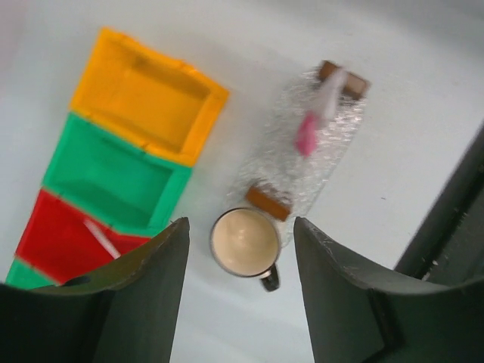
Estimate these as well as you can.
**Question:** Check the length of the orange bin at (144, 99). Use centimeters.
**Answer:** 18.0 cm

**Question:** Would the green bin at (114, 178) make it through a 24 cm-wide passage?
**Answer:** yes

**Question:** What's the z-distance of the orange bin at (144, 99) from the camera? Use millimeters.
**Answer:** 456 mm

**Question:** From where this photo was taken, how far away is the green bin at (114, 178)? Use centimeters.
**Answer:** 48.4 cm

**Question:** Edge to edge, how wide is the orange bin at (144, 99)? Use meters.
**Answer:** 0.119 m

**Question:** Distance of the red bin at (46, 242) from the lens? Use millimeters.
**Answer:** 475 mm

